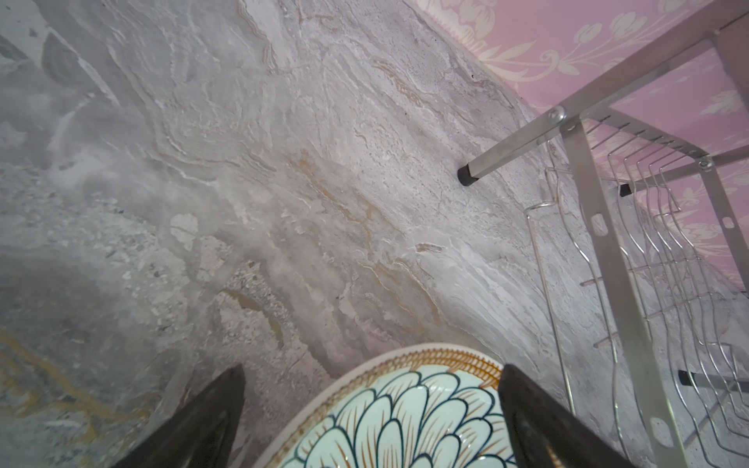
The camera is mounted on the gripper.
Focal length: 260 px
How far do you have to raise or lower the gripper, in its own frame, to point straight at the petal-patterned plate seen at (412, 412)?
6.5 cm down
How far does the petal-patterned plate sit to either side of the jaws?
2.4 cm right
